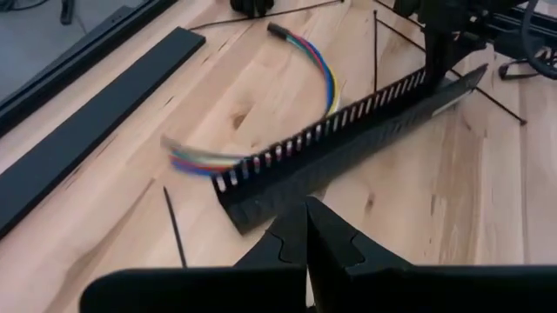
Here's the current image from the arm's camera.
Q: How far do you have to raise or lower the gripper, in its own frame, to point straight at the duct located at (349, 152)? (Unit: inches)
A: 1.9in down
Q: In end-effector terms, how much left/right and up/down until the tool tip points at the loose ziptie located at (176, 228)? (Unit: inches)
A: 4.7in left; 4.3in down
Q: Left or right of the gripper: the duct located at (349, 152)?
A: right
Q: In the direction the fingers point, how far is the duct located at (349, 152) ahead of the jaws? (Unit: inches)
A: 8.5in
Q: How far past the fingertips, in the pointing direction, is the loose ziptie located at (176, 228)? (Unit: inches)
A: 5.9in
